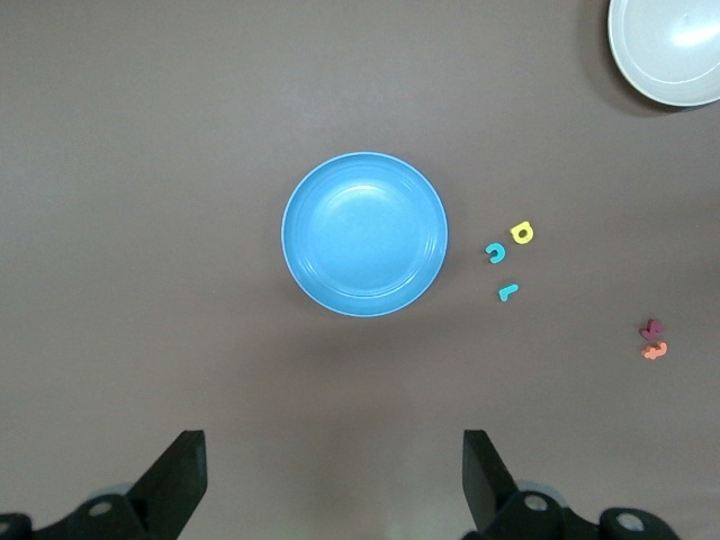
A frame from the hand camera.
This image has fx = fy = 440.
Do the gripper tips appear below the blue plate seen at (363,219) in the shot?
yes
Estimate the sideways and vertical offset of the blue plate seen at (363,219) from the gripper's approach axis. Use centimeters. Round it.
right: 1, then up: 10
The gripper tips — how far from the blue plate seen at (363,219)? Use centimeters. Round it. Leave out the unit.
39
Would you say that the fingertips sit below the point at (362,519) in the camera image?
no
